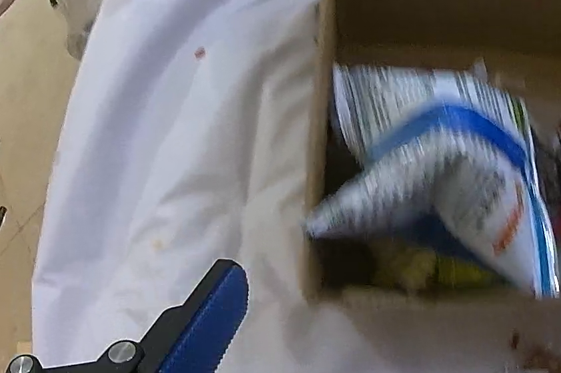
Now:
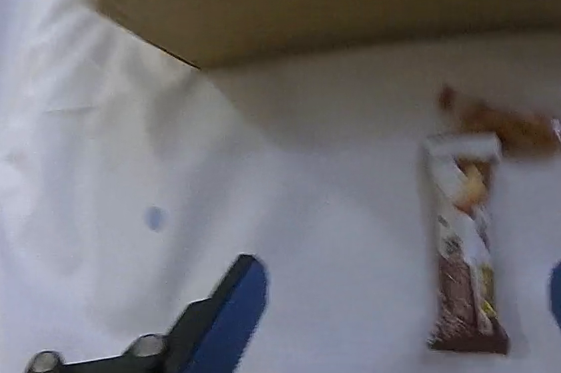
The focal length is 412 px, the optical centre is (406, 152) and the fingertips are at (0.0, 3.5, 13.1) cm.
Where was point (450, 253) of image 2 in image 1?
out of view
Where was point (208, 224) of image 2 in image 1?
out of view
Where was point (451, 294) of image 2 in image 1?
out of view
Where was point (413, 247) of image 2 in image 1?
out of view
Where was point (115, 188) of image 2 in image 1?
out of view
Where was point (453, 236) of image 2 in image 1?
out of view
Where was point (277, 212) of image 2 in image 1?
out of view
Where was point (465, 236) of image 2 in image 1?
out of view
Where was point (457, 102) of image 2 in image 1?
[522, 343]
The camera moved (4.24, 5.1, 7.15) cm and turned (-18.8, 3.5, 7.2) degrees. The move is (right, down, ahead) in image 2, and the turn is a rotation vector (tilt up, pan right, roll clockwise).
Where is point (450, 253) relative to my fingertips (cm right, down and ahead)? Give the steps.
Match in image 1: out of view, so can't triangulate
Estimated depth ≈ 15.0 cm
Right of the camera = (x - centre x) * depth / focal length = (450 - 406) * 15.0 / 412 = 1.6 cm
Down from the camera = (y - centre y) * depth / focal length = (253 - 152) * 15.0 / 412 = 3.7 cm
Offset = (right, down, depth) - fingertips = (1.6, 3.7, 15.0) - (0.0, 3.5, 13.1) = (1.6, 0.2, 1.9) cm
Between the fingers? no
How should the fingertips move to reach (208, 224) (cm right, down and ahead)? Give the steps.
Match in image 1: out of view, so can't triangulate
Estimated depth ≈ 15.3 cm
Right of the camera ≈ -8.1 cm
Down from the camera ≈ 2.9 cm
Offset = (right, down, depth) - fingertips = (-8.1, 2.9, 15.3) - (0.0, 3.5, 13.1) = (-8.1, -0.6, 2.2) cm
Between the fingers? no
